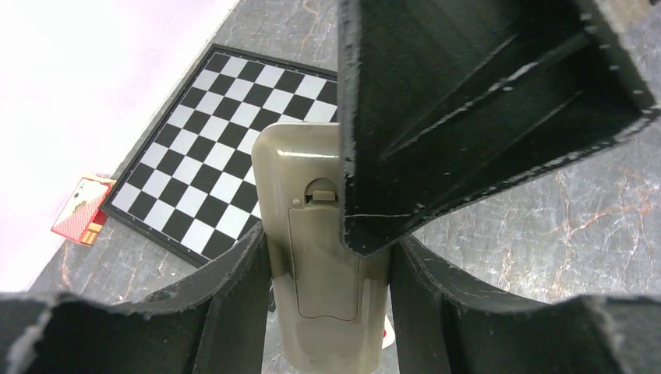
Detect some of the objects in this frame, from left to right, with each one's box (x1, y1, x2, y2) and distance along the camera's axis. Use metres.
- white and red object: [51, 175, 115, 245]; 0.481 m
- black and white chessboard: [104, 47, 337, 266]; 0.455 m
- white and red object: [382, 316, 395, 349]; 0.338 m

